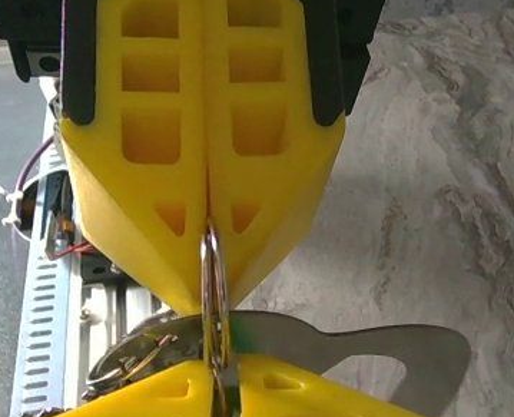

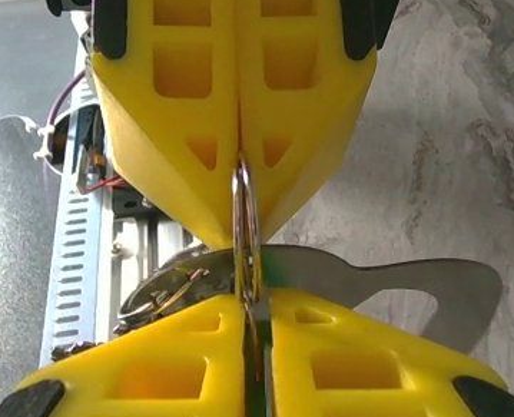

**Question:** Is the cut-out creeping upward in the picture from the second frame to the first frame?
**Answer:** no

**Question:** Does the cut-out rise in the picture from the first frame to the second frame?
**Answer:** yes

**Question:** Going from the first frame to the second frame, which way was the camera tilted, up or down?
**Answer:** down

